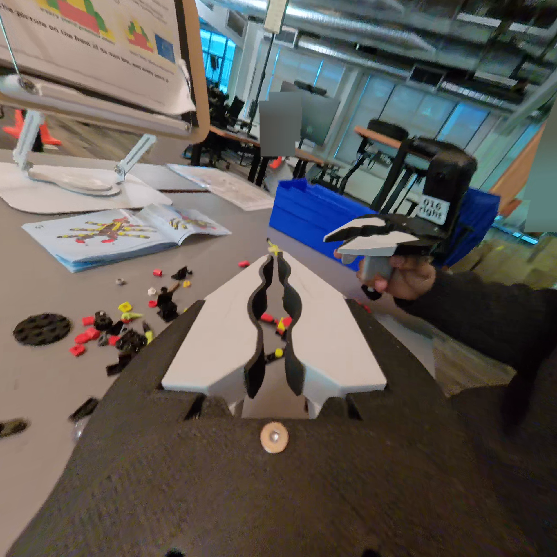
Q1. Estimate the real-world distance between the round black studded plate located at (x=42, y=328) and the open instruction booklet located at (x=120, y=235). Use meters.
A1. 0.156 meters

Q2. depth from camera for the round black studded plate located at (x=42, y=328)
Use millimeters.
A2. 184 millimeters

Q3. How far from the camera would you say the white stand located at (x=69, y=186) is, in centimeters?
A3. 36.2 centimeters

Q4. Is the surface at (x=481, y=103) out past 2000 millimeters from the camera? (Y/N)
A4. Y

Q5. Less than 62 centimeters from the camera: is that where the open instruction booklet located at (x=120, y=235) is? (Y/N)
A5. Y

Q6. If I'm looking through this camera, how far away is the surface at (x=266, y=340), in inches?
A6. 10.3 inches

